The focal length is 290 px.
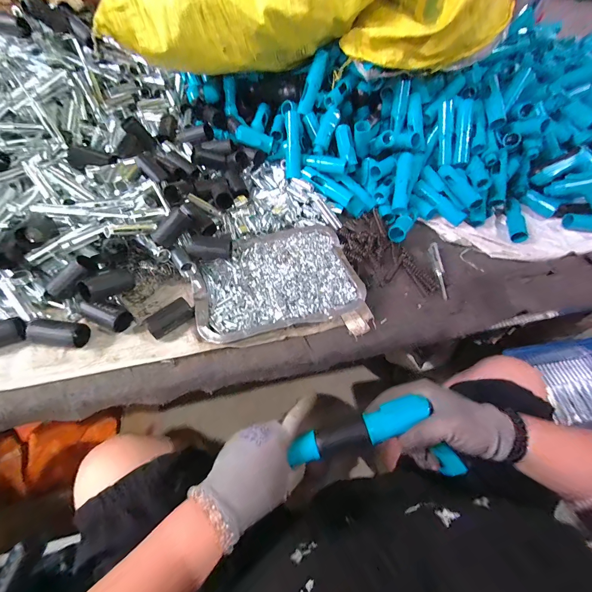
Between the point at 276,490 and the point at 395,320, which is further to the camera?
the point at 395,320

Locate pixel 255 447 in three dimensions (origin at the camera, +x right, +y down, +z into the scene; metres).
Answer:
(-0.044, 0.163, 0.313)

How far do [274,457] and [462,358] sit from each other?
0.864 meters

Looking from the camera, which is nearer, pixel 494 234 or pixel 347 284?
pixel 347 284

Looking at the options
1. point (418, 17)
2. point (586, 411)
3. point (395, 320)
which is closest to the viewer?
point (395, 320)

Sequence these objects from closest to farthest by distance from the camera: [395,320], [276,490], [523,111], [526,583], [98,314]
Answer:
[526,583]
[276,490]
[98,314]
[395,320]
[523,111]

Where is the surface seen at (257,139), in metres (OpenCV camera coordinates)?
(-0.079, -0.322, 0.600)

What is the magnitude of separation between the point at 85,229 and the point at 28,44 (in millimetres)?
541

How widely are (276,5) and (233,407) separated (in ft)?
3.120

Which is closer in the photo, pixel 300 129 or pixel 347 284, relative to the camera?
pixel 347 284

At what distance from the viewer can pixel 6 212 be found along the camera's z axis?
17.46 inches

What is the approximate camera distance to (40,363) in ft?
1.248

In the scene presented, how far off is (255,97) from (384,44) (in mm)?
302

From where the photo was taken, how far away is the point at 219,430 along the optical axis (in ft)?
2.979

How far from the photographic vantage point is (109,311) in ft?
1.287

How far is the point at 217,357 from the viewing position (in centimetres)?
40.6

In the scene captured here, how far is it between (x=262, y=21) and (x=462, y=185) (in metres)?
0.484

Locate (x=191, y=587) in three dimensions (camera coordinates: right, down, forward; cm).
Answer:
(-8.8, 24.6, 24.5)

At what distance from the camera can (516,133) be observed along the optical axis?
61.5 centimetres

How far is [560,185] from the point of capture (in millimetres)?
626

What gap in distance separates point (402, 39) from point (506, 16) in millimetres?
288

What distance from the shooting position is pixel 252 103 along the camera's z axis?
68.7cm

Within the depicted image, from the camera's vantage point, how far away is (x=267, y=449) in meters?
0.313
